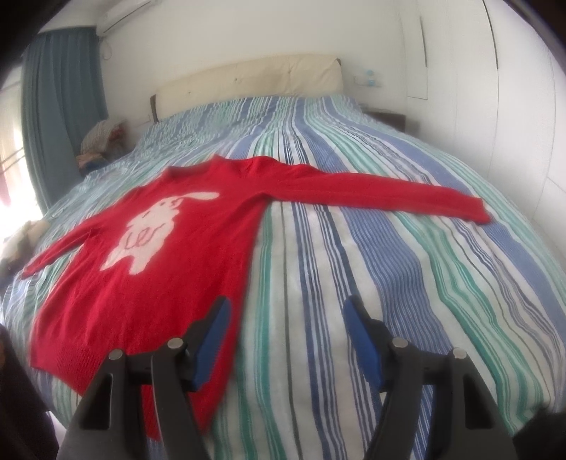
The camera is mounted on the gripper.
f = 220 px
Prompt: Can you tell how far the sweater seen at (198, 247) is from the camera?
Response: 22.9 cm.

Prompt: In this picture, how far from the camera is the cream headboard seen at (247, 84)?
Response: 129.9 cm.

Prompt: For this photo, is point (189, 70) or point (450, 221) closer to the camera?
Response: Point (450, 221).

